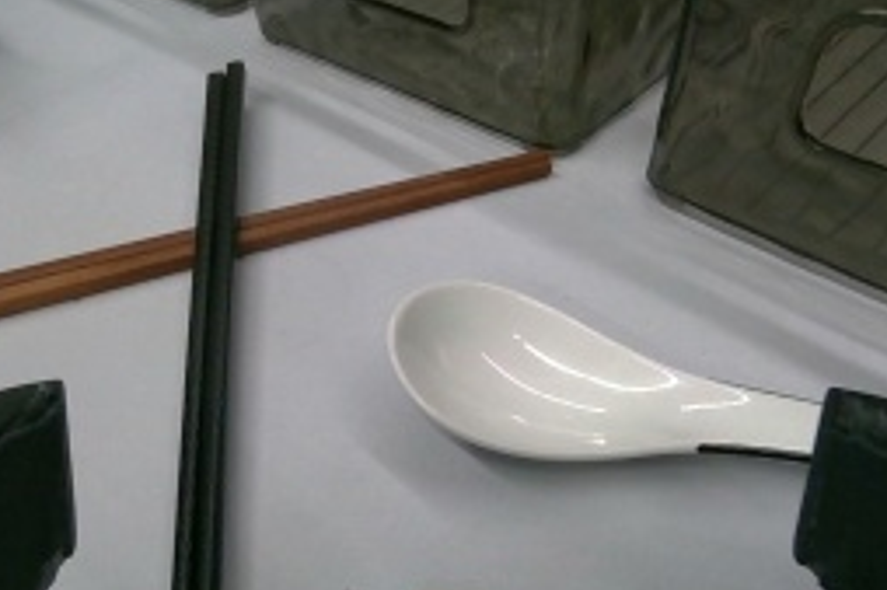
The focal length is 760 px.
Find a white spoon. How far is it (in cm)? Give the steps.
Position in the image: (529, 385)
Opposite edges: (389, 329), (716, 450)
Span in the image = √((716 - 389)² + (450 - 329)²) = 349 px
Actual span ≈ 7.0 cm
Distance = focal length × actual span / span in the image = 760 × 7.0 / 349 = 15.2 cm
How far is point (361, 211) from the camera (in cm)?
22.1
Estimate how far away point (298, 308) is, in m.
0.20
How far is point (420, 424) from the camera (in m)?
0.17
